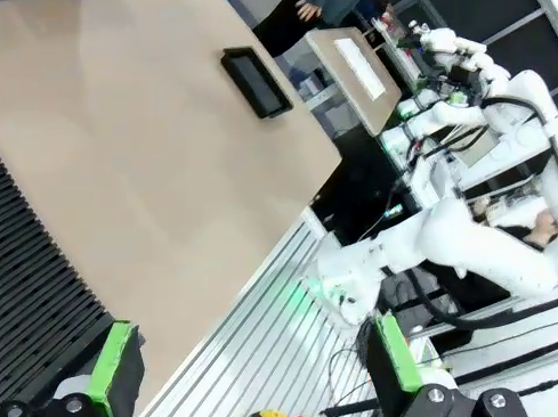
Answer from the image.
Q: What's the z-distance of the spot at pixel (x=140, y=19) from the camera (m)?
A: Approximately 0.73 meters.
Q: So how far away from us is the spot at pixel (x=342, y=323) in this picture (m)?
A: Approximately 1.02 meters.
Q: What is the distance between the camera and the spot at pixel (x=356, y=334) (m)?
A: Approximately 1.08 meters.
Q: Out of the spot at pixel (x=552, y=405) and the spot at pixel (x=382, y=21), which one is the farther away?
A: The spot at pixel (x=382, y=21).
